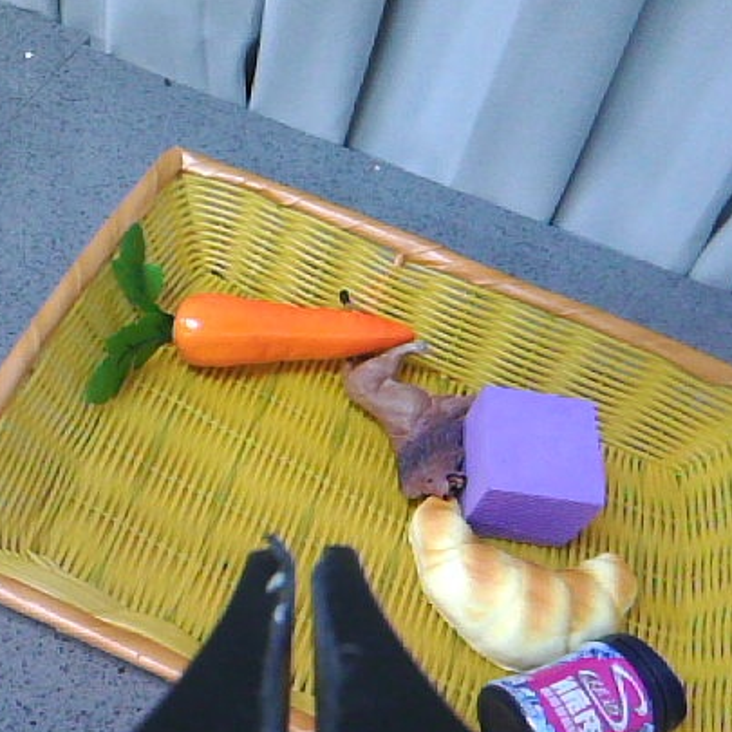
Query: Starting at the purple block @ (534, 461) and applying the offset to the carrot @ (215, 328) twice, on which side of the carrot do you land, right or left?
Result: left
Query: If the two vertical halves of the frame changed places, would the carrot be found to the right of the centre line?
Result: yes
Query: If you convert top-origin pixel y to y-up coordinates using y' = height - y, which has the smaller y', the small bottle @ (602, 702) or the carrot?
Result: the small bottle
